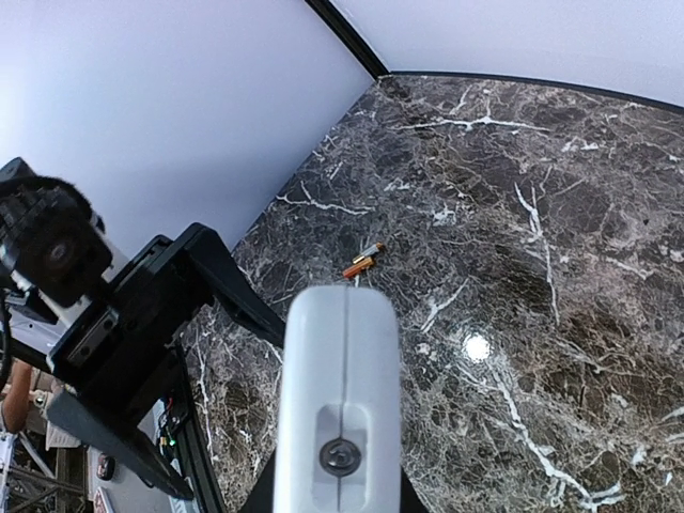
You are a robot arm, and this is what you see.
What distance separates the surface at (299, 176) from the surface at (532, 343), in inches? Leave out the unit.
21.4
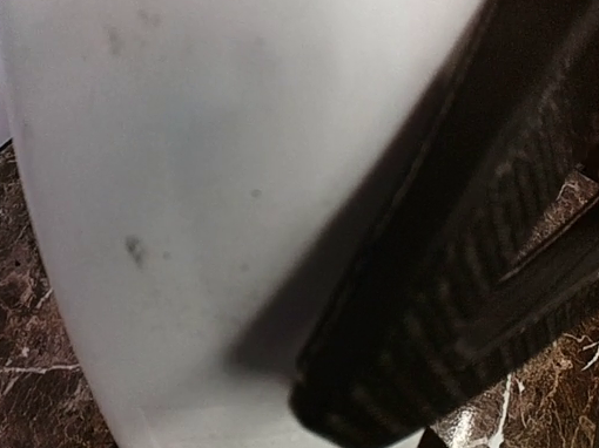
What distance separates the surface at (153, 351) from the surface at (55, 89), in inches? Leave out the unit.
1.4
